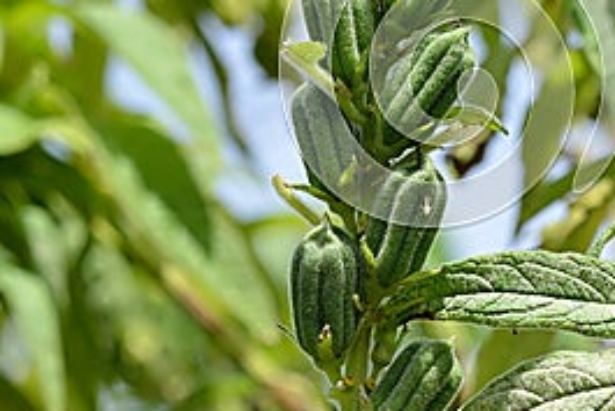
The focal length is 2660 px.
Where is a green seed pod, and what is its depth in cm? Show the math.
Pixel: (326, 293)
Opposite edges: (323, 361), (326, 224)
Size in pixels = √((326 - 323)² + (361 - 224)²) = 137 px
Real size ≈ 2.4 cm
Distance from the camera = focal length × real size / size in pixels = 2660 × 2.4 / 137 = 46.6 cm
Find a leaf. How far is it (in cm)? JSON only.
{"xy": [555, 298], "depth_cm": 48.1}
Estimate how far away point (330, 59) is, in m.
0.486
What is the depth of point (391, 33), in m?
0.488
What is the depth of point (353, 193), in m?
0.484
